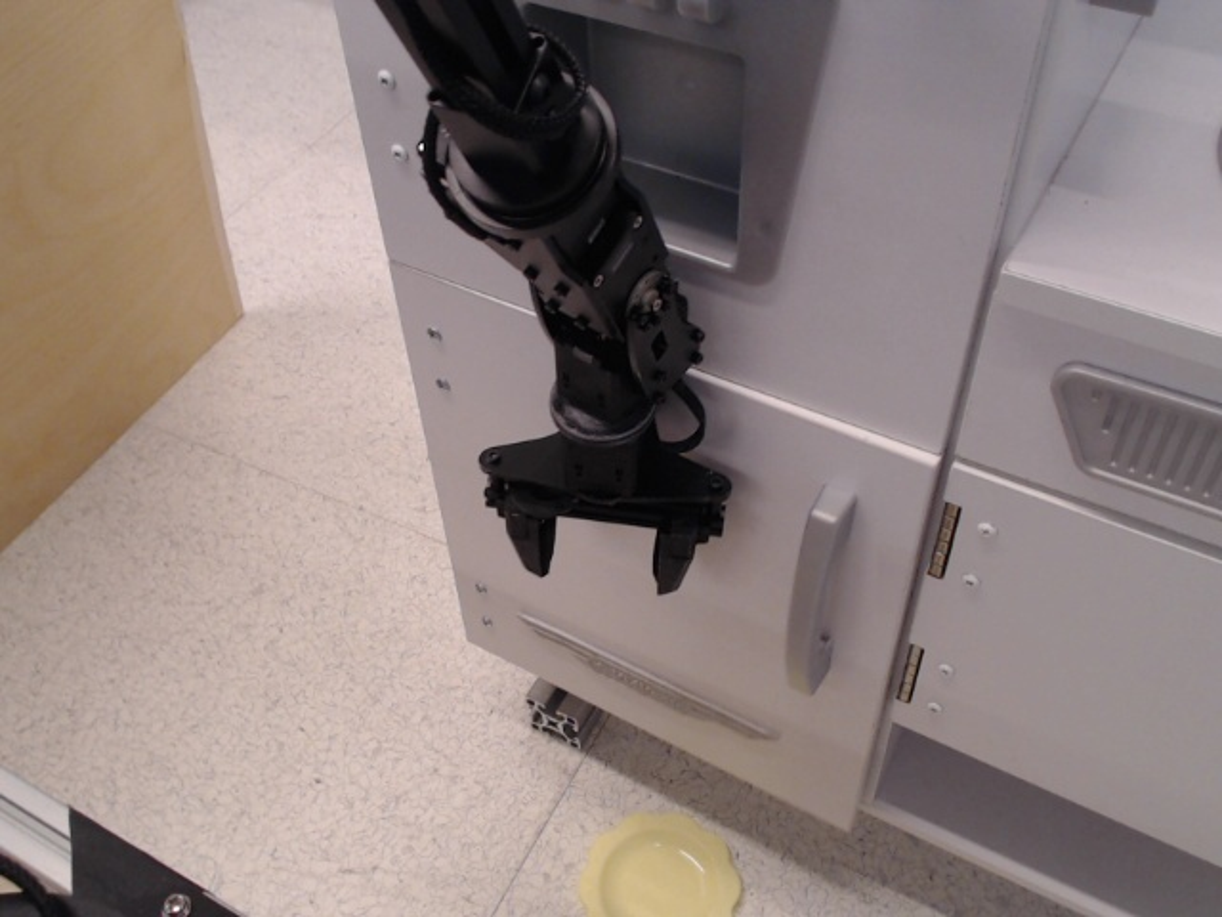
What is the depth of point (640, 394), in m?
0.426
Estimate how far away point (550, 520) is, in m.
0.524
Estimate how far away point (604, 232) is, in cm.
34.9
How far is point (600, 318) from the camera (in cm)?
36.2
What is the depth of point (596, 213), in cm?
31.0
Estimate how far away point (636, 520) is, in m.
0.490
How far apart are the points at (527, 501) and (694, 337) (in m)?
0.108
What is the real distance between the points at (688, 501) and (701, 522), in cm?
1.8
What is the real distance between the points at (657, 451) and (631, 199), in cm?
15.4
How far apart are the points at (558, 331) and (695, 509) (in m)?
0.103
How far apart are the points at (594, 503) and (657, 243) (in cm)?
13.2
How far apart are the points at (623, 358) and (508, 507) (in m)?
0.105
